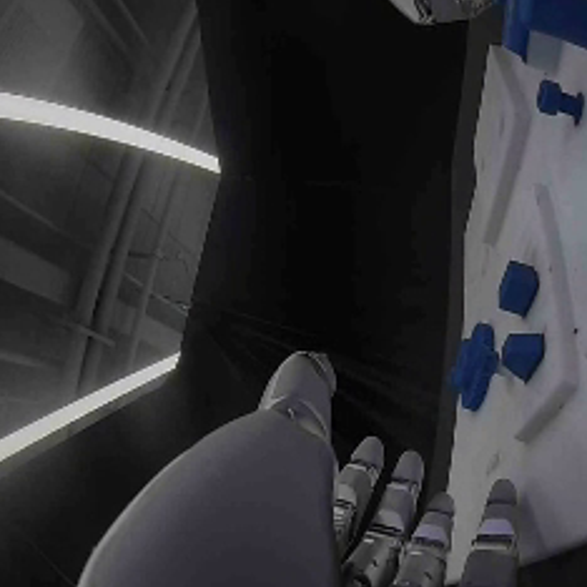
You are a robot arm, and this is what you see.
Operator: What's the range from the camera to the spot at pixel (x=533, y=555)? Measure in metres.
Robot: 0.089
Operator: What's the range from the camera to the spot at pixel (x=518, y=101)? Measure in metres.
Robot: 0.185
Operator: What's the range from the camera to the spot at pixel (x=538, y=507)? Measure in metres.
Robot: 0.096
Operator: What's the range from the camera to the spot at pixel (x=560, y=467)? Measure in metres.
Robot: 0.090
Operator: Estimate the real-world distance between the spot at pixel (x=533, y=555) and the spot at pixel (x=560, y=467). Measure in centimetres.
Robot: 2.7
